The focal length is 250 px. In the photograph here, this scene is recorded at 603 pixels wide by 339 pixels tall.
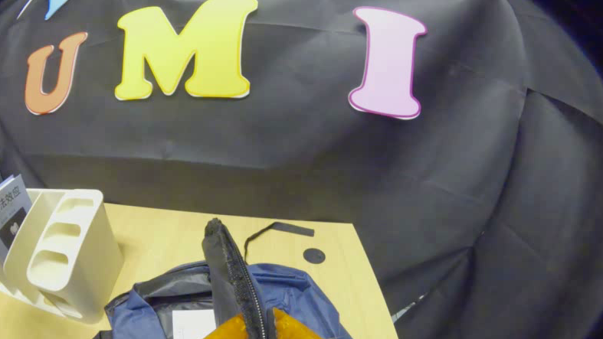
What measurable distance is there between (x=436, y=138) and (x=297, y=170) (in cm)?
35.5

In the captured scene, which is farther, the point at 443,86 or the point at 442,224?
the point at 442,224

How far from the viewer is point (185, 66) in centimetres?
49.9

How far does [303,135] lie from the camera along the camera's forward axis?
0.561 m

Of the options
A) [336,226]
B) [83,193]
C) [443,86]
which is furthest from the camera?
[336,226]

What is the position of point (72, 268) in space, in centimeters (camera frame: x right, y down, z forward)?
(-34.1, 14.7, 23.1)

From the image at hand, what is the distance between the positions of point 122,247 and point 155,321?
11.15 inches

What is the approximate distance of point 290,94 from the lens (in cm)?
52.6

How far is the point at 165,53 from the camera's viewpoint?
0.480 metres

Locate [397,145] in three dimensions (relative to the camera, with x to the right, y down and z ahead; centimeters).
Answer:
(22.5, -7.2, 56.9)

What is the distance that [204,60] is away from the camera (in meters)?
0.495

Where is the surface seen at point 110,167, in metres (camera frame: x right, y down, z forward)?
(-0.530, -0.040, 0.572)

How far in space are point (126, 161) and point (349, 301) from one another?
2.236 ft

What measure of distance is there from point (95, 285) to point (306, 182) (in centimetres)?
54.0

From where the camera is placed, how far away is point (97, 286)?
0.983 feet

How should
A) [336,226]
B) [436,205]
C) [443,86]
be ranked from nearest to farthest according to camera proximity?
1. [443,86]
2. [436,205]
3. [336,226]

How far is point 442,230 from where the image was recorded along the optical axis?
2.110 ft

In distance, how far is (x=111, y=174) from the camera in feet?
1.919

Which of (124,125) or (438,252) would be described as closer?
(124,125)

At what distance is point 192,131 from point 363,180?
43.3 cm

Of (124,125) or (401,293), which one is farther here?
(401,293)

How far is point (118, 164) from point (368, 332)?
77.2 cm

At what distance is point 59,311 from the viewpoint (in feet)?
0.735
